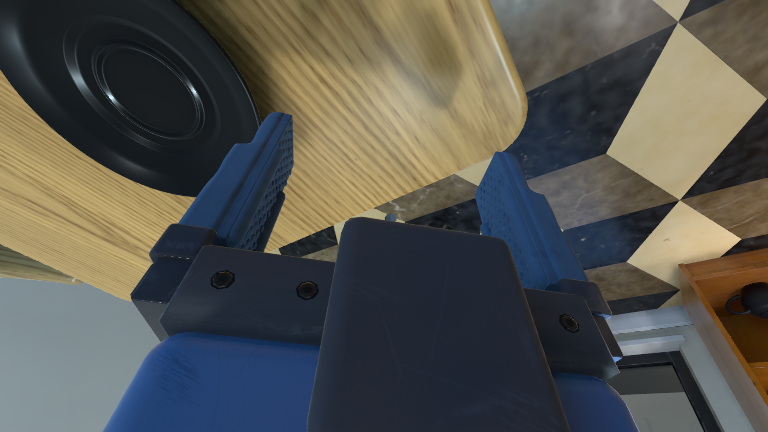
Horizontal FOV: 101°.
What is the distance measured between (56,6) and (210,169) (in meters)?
0.115

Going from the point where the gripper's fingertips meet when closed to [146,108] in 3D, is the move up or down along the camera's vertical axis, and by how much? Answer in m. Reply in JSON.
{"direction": "up", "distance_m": 0.046}

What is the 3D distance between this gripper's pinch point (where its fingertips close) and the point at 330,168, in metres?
0.103

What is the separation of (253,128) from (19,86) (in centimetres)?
14.9

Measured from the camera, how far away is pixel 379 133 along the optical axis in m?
0.219

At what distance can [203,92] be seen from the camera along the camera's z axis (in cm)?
20.4

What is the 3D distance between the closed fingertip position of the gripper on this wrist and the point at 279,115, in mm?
54

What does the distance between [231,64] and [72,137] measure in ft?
0.500

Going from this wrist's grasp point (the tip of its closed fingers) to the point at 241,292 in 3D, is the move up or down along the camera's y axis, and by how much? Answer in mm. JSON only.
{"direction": "down", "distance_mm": 44}

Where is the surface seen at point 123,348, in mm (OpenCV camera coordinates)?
(-1117, 568, 1358)

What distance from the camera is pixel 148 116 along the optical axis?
22.4 centimetres

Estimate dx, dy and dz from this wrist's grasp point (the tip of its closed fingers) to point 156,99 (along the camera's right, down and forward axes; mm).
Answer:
(-157, -50, 57)

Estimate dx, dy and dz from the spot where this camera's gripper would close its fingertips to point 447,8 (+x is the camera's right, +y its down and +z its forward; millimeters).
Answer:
(29, -77, 6)

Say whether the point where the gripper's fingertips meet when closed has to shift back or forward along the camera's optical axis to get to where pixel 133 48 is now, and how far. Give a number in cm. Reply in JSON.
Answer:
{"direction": "forward", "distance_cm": 3.2}

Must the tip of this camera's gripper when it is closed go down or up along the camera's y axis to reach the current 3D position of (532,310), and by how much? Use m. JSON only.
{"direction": "down", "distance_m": 0.051}

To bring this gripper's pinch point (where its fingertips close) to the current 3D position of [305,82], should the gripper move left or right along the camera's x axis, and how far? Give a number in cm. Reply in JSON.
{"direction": "left", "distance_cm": 5.3}

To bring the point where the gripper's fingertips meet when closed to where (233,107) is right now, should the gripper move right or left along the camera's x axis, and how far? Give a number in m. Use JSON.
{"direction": "left", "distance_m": 0.099}

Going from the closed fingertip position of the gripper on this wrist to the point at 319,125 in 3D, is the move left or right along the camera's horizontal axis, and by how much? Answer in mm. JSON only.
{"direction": "left", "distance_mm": 49}

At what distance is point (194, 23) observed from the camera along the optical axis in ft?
0.525

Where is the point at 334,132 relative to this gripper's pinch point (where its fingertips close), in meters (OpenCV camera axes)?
(-0.039, -0.030, 0.067)
